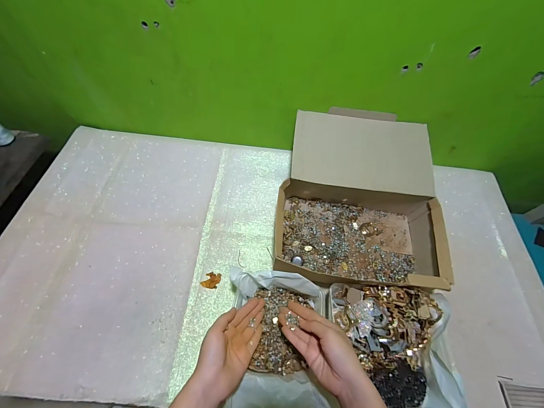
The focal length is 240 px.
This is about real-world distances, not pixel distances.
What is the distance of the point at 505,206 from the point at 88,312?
97.9 cm

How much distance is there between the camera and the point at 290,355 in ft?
1.383

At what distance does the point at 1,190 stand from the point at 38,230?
191mm

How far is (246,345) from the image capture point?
0.372m

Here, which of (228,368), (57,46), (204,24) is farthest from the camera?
(57,46)

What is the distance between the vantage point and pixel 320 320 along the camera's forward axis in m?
0.370

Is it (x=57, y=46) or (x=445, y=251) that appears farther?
(x=57, y=46)

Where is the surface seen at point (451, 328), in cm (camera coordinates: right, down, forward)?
(36.5, 25.2, 49.2)

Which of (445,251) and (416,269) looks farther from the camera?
(416,269)

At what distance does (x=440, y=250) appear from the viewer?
46.7 cm

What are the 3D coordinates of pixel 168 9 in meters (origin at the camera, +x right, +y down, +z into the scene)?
(-0.184, -0.346, 0.431)

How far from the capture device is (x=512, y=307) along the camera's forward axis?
0.509 metres

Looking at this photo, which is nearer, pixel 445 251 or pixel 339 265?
pixel 445 251

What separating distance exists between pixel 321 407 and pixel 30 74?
2.967 ft

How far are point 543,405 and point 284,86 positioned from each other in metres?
0.768

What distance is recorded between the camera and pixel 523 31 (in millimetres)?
420

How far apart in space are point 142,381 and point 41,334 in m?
0.214

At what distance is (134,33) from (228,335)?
0.575 metres

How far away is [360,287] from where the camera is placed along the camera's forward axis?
1.503 feet

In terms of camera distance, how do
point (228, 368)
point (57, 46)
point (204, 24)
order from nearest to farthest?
point (228, 368) < point (204, 24) < point (57, 46)

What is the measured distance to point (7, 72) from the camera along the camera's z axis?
573 mm

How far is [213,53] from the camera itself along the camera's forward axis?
50.1cm

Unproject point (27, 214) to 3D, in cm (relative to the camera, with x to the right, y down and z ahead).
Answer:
(-55.0, 2.3, 54.6)
